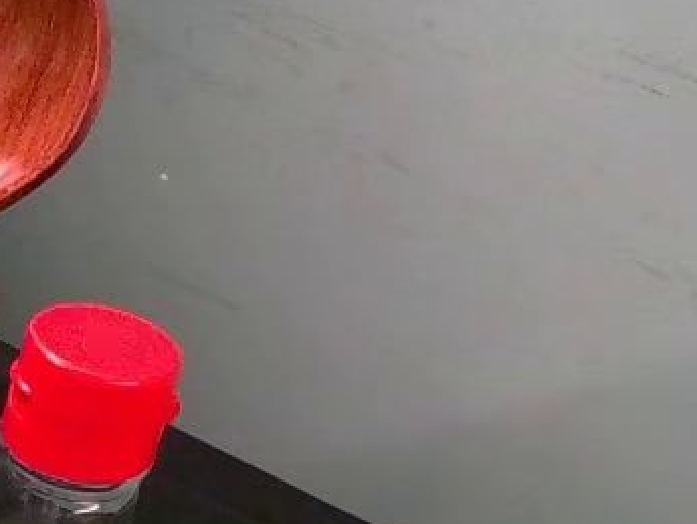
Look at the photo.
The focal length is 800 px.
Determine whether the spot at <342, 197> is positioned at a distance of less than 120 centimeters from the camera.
Yep.
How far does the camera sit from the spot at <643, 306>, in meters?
0.638 meters.
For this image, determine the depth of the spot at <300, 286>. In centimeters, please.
Close to 70.8 centimeters.
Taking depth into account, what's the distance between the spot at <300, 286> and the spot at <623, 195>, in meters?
0.281 meters
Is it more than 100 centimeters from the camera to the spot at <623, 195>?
Nope.
